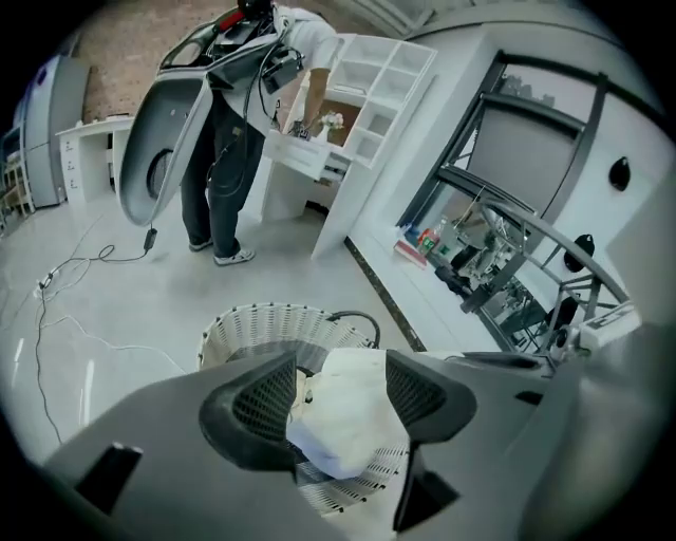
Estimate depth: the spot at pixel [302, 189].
1.46 m.

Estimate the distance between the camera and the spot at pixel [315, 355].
0.45 m.

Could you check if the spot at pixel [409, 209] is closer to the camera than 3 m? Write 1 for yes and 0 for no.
1

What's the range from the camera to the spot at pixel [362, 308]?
1.05 m.

